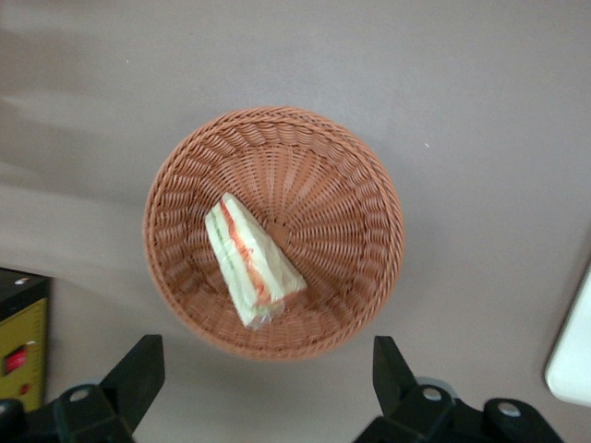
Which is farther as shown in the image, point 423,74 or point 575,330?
point 575,330

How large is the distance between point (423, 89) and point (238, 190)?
246 mm

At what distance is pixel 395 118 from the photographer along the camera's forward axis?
422 mm

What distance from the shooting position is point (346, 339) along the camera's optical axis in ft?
1.38

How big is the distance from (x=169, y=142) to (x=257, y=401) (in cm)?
37.4

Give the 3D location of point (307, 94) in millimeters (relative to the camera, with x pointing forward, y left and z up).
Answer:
(419, -12, 154)

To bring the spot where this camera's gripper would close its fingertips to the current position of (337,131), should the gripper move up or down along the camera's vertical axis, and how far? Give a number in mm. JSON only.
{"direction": "up", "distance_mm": 152}

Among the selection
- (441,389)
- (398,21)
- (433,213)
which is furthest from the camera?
(433,213)

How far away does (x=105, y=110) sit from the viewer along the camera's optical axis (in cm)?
43.0

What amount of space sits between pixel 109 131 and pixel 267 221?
0.729 feet

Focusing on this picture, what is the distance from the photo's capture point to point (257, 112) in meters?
0.37

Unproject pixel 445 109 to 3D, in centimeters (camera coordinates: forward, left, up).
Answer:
(41.8, -17.3, 13.7)

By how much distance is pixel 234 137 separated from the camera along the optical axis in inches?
15.75

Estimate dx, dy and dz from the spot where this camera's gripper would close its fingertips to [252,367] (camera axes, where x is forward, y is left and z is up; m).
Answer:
(0.334, 0.051, -0.145)

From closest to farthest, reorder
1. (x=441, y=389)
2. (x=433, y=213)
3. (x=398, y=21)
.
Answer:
(x=441, y=389) < (x=398, y=21) < (x=433, y=213)

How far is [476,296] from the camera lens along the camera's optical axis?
1.530ft

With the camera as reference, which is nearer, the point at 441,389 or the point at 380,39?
the point at 441,389

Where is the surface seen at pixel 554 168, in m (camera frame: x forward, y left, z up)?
(0.429, -0.309, 0.070)

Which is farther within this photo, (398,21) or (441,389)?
(398,21)

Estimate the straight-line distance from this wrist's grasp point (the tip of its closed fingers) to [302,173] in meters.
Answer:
0.29

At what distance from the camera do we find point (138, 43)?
413mm

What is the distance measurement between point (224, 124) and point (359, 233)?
0.20 metres

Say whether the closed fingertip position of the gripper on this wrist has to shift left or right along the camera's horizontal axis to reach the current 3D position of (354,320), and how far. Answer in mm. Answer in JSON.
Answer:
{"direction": "right", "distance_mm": 78}

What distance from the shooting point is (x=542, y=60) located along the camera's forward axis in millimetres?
404

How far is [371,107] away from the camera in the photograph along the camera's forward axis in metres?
0.42

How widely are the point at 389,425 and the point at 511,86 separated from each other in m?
0.45

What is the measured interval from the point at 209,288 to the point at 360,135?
0.27 meters
